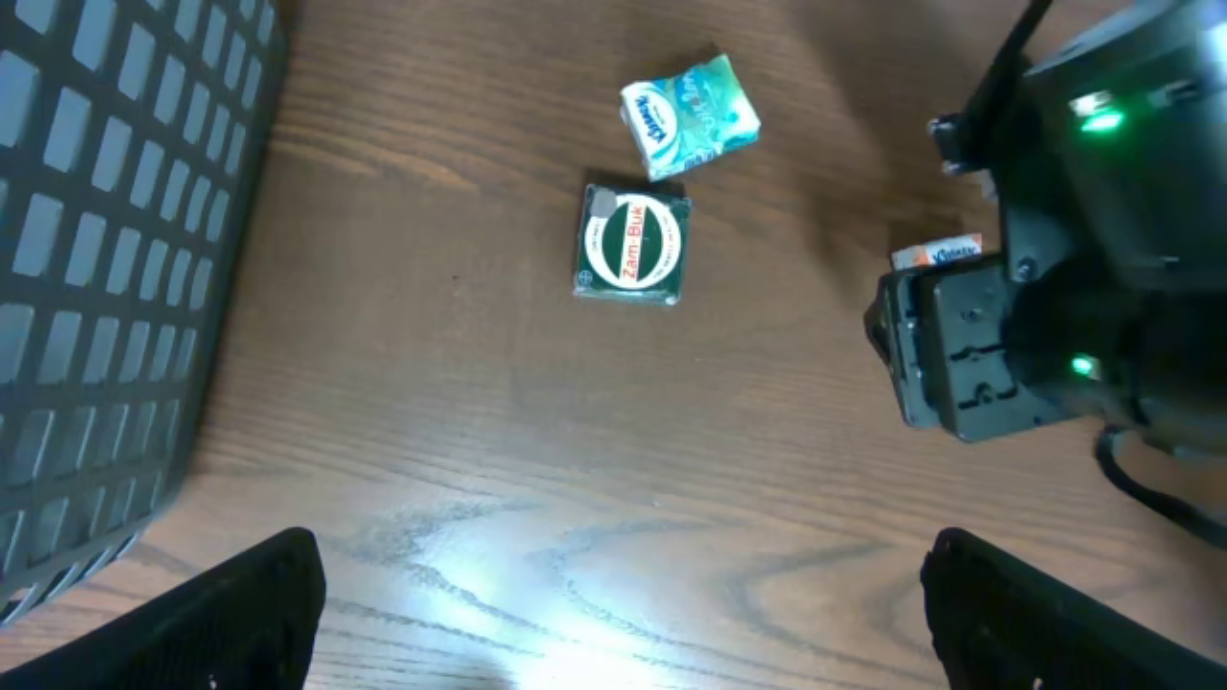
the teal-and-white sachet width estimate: 7 cm
